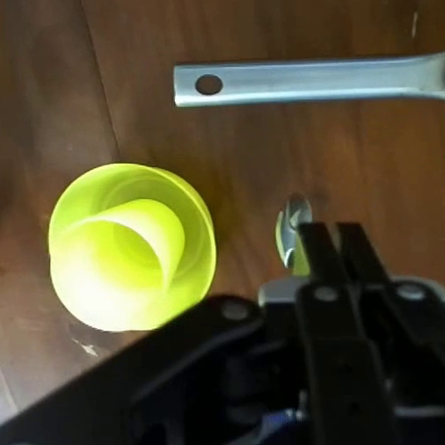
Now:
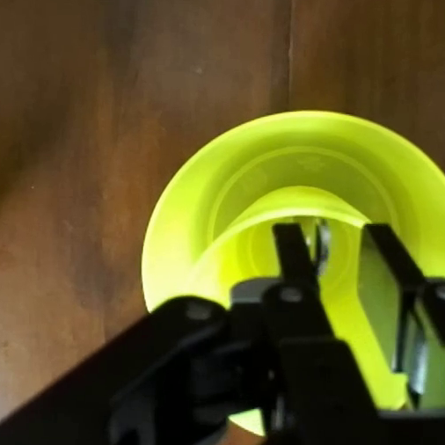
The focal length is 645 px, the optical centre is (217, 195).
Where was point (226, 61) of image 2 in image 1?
[83, 140]
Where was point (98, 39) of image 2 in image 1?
[16, 142]
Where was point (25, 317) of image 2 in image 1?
[18, 301]
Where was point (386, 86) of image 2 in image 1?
[167, 136]
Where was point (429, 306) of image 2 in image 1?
on the gripper
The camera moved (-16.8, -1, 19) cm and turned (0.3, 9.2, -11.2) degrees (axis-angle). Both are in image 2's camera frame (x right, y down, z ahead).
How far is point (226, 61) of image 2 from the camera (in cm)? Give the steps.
Same point in image 1: (83, 140)
Lens distortion: small
Without the rotation = (83, 140) rotated by (-0.3, -9.2, 11.2) degrees = (-15, 104)
Shift in x = -15 - 226 = -241 px
Pixels from centre = -15 - 217 = -232 px
Depth = (focal length × move right - pixels from centre × move ahead) / shift = (645 × (-16.8) - (-232) × 19) / (-241) = (-10836 - (-4408)) / (-241) = -6428 / (-241) = 26.7 cm
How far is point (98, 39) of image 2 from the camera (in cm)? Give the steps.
Same point in image 1: (16, 142)
Lens distortion: small
Without the rotation = (16, 142) rotated by (-0.3, -9.2, 11.2) degrees = (-89, 91)
Shift in x = -89 - 98 = -187 px
Pixels from centre = -89 - 217 = -306 px
Depth = (focal length × move right - pixels from centre × move ahead) / shift = (645 × (-16.8) - (-306) × 19) / (-187) = (-10836 - (-5814)) / (-187) = -5022 / (-187) = 26.9 cm
